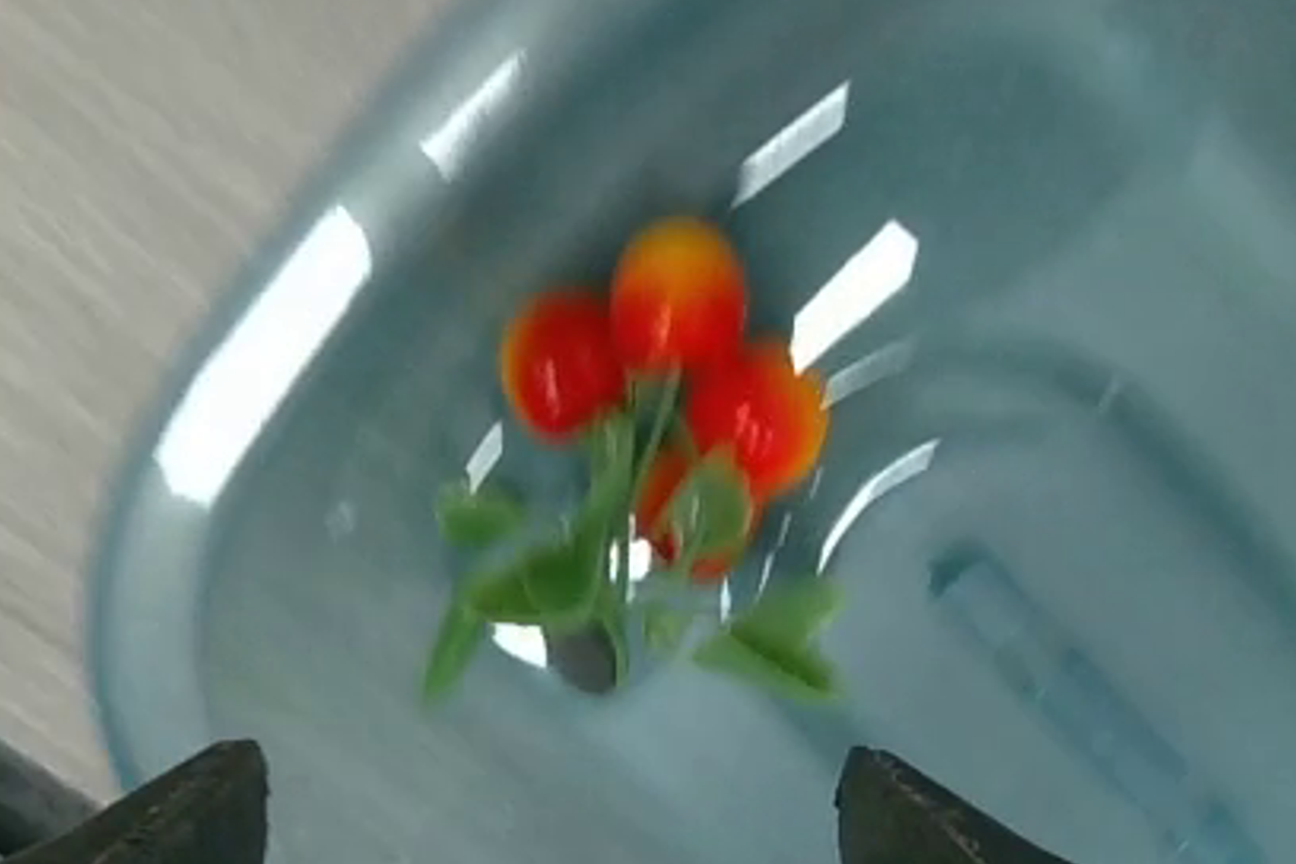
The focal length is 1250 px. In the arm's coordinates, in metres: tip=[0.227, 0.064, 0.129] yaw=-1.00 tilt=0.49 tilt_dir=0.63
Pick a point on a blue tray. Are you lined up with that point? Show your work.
Blue tray: pixel (1148, 185)
Where the gripper would land: (574, 527)
Offset right in the image: about 0.104 m
Offset up in the image: about 0.063 m
Image right, in the arm's axes = (cos(yaw), sin(yaw)) = (cos(-1.00), sin(-1.00)) = (0.540, -0.841)
Image up, in the arm's axes = (-sin(yaw), cos(yaw)) = (0.841, 0.540)
Move = offset right * image right + offset up * image up = 0.104 * (0.540, -0.841) + 0.063 * (0.841, 0.540) = (0.109, -0.053) m
New position = tip + move = (0.227, 0.064) + (0.109, -0.053) = (0.336, 0.011) m
Distance to move = sqrt(0.109^2 + (-0.053)^2) = 0.121 m
Lined up (within 0.02 m)? 0.121 >= 0.02, so no
